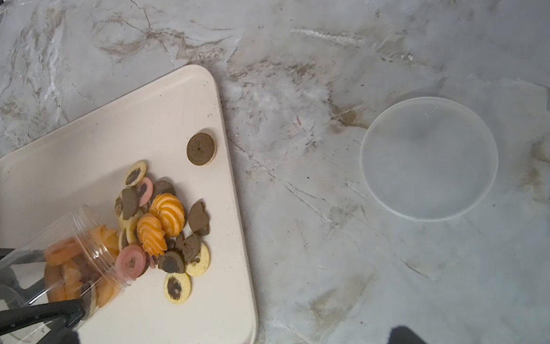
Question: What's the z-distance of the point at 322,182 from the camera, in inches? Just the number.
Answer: 10.7

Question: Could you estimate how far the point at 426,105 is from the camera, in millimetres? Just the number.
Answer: 253

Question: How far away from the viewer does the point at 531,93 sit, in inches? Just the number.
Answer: 9.3

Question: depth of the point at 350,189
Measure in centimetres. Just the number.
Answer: 26.4

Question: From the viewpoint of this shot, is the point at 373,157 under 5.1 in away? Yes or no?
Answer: no

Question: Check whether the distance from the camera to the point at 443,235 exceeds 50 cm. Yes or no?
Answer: no

